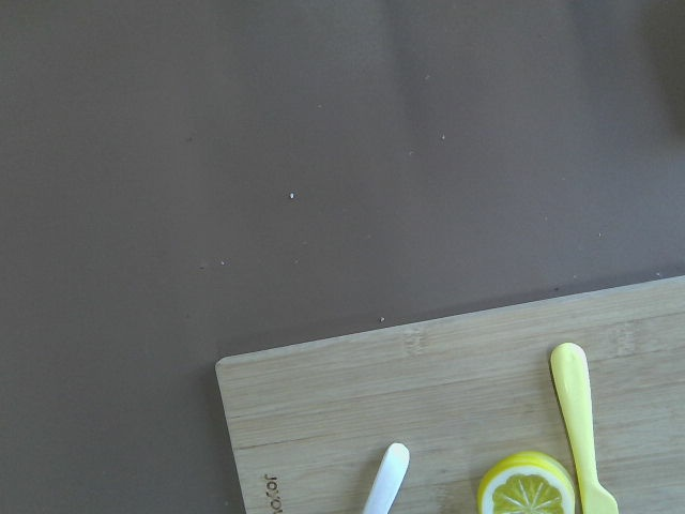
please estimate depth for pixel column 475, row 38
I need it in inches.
Its depth is about 13.3 in.

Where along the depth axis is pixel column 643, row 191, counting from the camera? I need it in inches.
It's 12.9 in away.

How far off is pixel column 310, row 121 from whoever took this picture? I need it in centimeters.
Depth: 35.3 cm.

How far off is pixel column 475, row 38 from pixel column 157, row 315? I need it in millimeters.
Estimated: 303 mm.

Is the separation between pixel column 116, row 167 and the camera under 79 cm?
Yes.

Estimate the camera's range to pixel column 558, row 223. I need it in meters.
Looks like 0.335 m.

